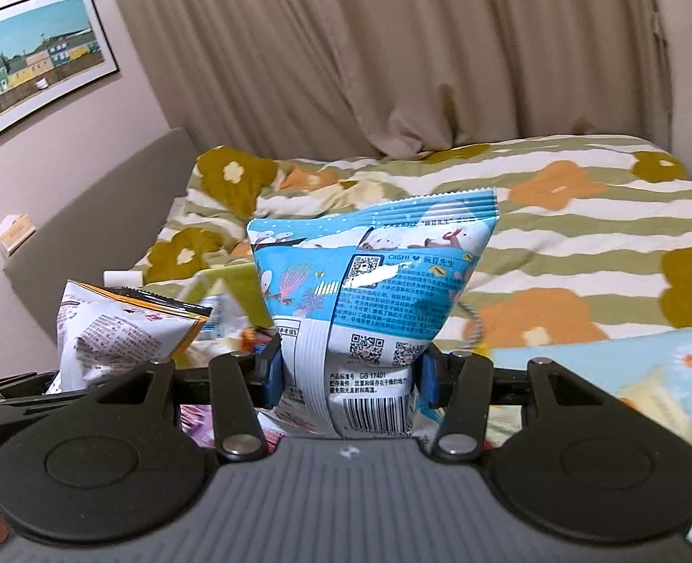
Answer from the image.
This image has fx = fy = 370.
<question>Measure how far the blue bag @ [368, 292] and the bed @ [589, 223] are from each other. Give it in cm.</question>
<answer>86.4</answer>
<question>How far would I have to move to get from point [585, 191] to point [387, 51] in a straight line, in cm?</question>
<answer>82.0</answer>
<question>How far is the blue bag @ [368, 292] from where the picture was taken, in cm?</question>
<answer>11.2</answer>
